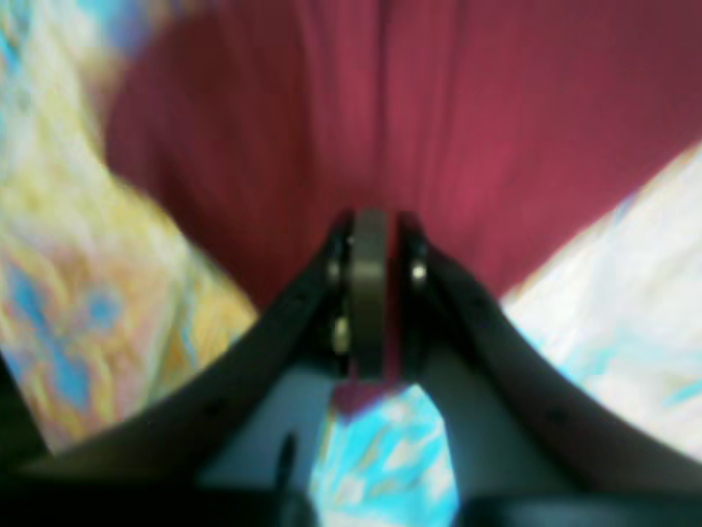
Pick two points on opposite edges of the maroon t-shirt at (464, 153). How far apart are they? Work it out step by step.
Actual size: about 26.6 cm
Opposite edges: (107, 153), (678, 153)
Size in pixels = 678 - 107 = 571 px
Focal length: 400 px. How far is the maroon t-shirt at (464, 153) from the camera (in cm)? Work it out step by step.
Depth = focal length * actual size / size in pixels = 400 * 26.6 / 571 = 18.6 cm
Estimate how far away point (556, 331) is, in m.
0.180
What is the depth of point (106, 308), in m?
0.180
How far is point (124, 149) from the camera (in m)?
0.185
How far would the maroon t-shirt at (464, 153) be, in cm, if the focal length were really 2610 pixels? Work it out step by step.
Depth = focal length * actual size / size in pixels = 2610 * 26.6 / 571 = 121.6 cm
